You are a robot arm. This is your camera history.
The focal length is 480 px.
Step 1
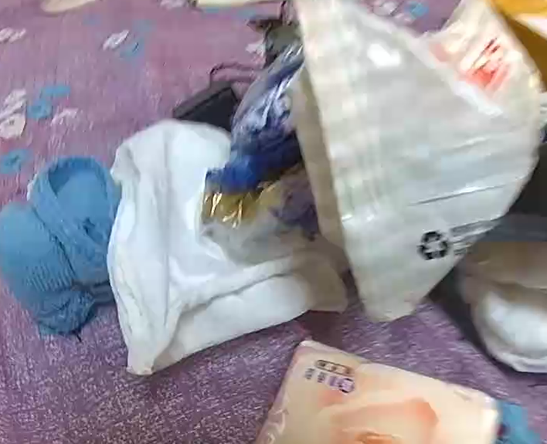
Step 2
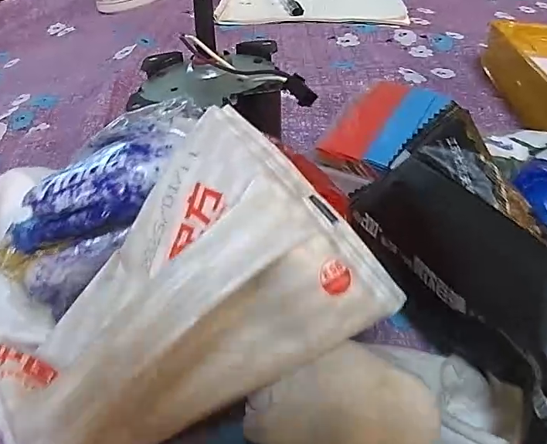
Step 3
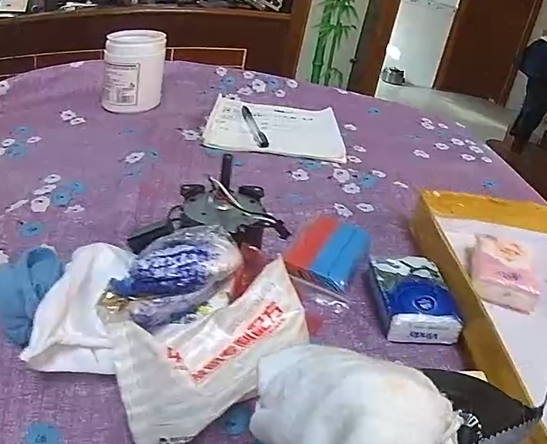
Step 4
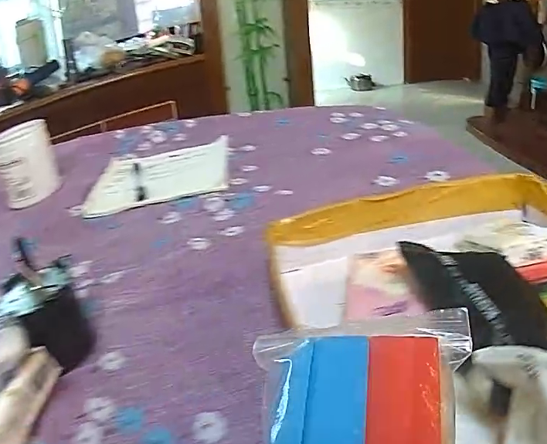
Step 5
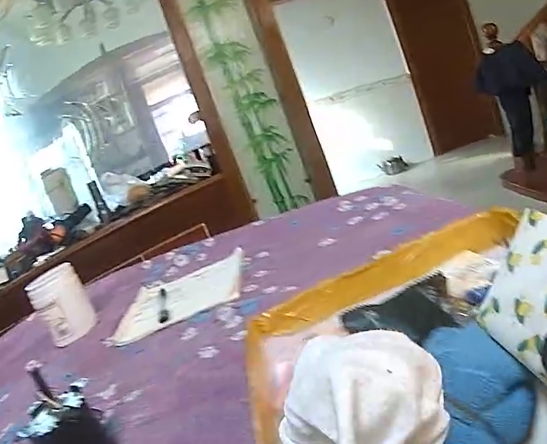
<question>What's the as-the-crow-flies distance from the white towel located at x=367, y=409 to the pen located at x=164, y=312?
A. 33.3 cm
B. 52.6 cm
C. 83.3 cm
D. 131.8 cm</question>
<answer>B</answer>
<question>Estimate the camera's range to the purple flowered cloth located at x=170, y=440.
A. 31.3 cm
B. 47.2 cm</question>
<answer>A</answer>
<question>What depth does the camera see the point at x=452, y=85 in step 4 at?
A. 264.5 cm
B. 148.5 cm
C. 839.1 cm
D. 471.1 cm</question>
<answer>D</answer>
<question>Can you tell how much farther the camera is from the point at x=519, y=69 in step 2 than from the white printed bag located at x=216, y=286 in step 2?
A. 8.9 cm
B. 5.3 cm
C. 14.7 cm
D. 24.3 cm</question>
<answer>C</answer>
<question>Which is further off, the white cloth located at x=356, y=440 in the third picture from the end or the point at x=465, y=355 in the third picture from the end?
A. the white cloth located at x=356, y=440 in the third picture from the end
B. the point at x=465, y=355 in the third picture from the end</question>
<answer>B</answer>
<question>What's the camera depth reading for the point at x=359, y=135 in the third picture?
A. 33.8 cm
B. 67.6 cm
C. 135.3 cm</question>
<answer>B</answer>
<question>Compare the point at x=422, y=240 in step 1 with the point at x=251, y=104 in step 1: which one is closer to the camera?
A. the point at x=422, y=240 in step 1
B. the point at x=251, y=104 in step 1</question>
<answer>A</answer>
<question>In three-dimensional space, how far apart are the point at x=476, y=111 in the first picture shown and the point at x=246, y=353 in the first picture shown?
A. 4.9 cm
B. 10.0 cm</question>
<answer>B</answer>
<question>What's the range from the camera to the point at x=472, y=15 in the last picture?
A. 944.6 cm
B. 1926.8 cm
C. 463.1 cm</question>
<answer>C</answer>
